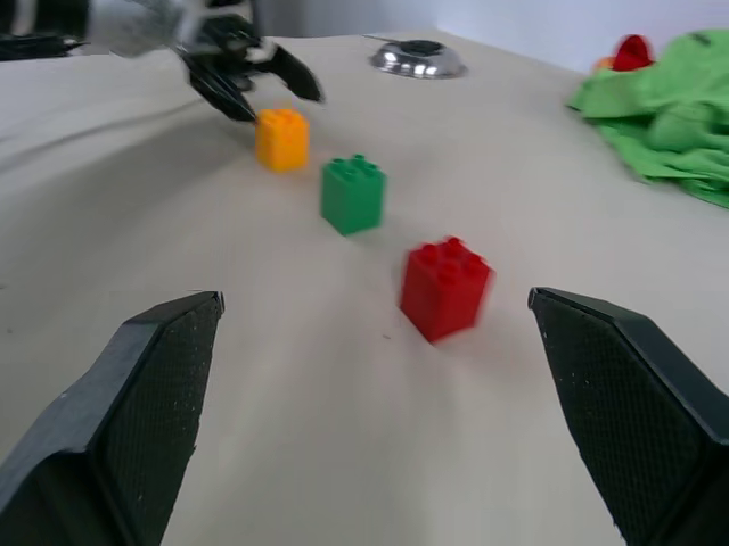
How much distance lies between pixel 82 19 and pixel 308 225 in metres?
0.22

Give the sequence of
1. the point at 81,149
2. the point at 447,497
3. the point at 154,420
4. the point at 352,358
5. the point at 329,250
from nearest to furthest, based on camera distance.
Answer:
the point at 154,420 < the point at 447,497 < the point at 352,358 < the point at 329,250 < the point at 81,149

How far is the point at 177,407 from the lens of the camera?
0.08 meters

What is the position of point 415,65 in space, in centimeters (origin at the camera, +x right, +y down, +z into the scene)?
(8.1, -28.8, 63.9)

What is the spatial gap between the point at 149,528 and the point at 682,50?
588 millimetres

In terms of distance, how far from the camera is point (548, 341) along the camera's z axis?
0.10 m

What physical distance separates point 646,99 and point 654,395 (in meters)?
0.49

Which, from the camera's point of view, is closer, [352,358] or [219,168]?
[352,358]

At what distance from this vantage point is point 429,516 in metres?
0.16

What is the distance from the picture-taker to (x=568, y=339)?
87mm

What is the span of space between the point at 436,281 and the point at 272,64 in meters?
0.29

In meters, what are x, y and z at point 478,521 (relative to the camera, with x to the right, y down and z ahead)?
(0.042, 0.089, 0.157)

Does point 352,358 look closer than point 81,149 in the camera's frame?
Yes

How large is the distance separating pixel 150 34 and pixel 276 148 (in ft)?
0.43

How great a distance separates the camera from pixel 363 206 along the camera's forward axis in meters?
0.30

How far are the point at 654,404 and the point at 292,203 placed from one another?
0.30 m

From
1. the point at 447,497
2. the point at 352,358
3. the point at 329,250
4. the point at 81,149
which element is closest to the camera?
the point at 447,497

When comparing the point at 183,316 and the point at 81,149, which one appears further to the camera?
the point at 81,149

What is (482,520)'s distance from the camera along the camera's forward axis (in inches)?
6.16

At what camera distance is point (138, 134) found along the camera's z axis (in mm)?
414

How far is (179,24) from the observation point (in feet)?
1.16

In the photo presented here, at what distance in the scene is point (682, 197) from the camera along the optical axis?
376 millimetres

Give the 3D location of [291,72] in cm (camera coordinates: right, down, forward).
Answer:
(-6.0, -17.5, 40.1)
